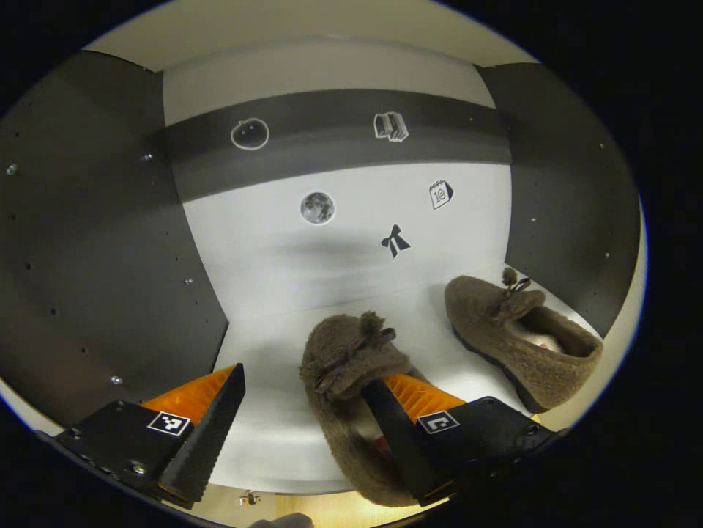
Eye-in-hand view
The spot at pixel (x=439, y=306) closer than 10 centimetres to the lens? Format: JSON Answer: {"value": false}
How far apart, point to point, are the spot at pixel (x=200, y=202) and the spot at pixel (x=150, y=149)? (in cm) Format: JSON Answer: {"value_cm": 9.8}
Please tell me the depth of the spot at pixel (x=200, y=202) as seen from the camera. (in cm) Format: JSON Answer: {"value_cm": 22.2}
